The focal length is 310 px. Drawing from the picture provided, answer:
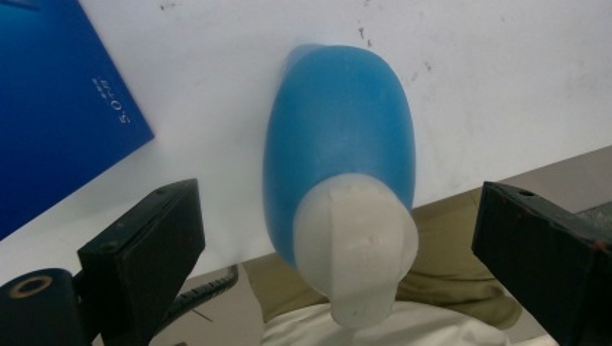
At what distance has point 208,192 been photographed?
29.8 cm

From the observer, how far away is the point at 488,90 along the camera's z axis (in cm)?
29.3

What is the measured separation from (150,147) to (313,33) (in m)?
0.175

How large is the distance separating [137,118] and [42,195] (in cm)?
12.8

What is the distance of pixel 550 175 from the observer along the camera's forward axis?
3.331ft

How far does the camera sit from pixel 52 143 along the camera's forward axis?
0.158m

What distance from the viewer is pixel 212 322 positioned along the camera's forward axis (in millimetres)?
1209

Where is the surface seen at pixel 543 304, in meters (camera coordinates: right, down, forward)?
(0.055, 0.030, 0.072)

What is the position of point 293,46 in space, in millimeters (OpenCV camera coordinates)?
(-11, -107, 263)

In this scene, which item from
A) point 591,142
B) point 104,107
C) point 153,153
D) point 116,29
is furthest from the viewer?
point 591,142

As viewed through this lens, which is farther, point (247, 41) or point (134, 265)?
point (247, 41)

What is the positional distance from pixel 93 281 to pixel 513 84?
347mm

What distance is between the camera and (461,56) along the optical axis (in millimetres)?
279

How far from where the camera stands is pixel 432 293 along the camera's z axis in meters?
0.442

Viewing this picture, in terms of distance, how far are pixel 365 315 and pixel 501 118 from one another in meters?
0.284

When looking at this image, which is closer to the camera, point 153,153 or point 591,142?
point 153,153

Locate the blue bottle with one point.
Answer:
(339, 152)

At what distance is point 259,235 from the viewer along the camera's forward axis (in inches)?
11.65
